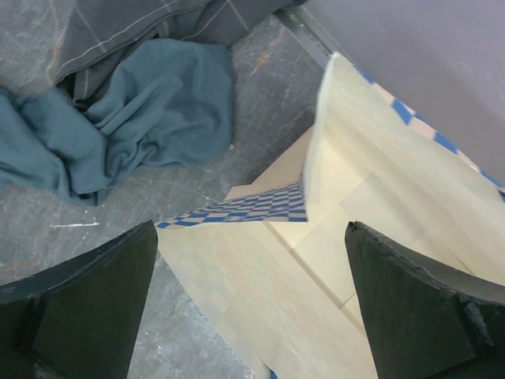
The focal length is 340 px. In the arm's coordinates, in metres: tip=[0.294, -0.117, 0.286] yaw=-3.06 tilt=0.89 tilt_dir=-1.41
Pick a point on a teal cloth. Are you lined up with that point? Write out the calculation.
Teal cloth: at (1, 140)
Where the gripper would land if lowered vertically: (275, 204)
Error right in the picture ~ -0.313 m
Error up in the picture ~ 0.076 m
Picture right, in the arm's axes = (cos(yaw), sin(yaw)) = (cos(-3.06), sin(-3.06)) = (-0.997, -0.082)
Picture up, in the arm's axes = (-sin(yaw), cos(yaw)) = (0.082, -0.997)
Move = error right * picture right + error up * picture up = -0.313 * (-0.997, -0.082) + 0.076 * (0.082, -0.997) = (0.318, -0.050) m
New position = tip + move = (0.294, -0.117) + (0.318, -0.050) = (0.612, -0.167) m
Length of the move = sqrt(0.318**2 + (-0.050)**2) = 0.322 m
Lined up (within 0.02 m)? 0.322 >= 0.02, so no
